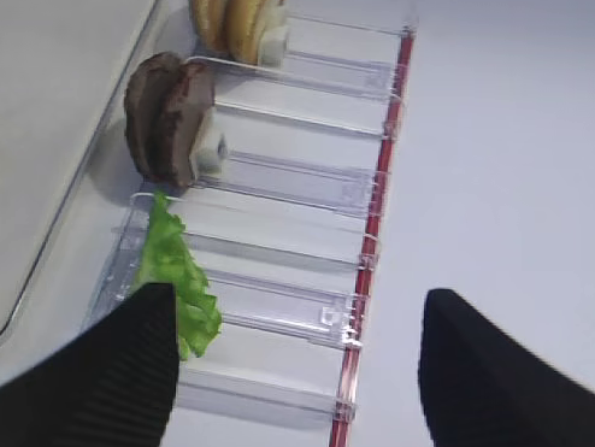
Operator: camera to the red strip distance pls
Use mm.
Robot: 468 mm
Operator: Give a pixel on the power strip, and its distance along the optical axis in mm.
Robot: The camera can't see the power strip from here.
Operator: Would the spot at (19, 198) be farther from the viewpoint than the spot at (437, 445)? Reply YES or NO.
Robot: YES
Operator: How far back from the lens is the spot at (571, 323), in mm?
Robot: 414 mm
